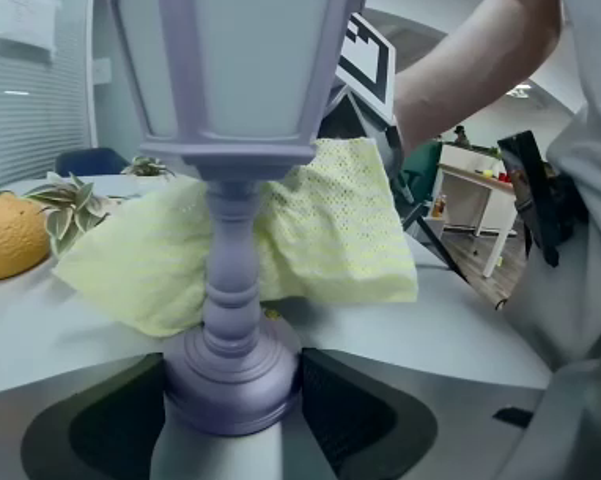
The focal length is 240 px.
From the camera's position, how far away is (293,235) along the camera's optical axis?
102 mm

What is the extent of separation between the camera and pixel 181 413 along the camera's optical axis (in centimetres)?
8.1

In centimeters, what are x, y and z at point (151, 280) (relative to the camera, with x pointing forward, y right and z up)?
(8.8, -6.4, -1.9)

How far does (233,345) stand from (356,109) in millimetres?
117

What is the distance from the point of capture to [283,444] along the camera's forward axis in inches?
3.34

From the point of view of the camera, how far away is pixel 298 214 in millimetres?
101

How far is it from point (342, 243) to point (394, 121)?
7.3cm

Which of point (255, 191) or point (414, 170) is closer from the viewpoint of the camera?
point (255, 191)

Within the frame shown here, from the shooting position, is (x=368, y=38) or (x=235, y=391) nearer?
(x=235, y=391)

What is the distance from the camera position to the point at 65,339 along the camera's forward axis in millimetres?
92

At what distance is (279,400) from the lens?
0.313ft

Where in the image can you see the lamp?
(236,36)

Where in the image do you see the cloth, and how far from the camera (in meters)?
(345, 238), 0.107 meters

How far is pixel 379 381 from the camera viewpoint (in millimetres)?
68

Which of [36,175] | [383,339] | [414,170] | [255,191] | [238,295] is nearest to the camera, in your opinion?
[255,191]

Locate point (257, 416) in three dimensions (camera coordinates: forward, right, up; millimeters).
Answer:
(84, -14, -73)

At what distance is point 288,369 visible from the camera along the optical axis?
0.11 m

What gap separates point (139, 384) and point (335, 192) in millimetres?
105

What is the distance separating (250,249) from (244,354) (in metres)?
0.05
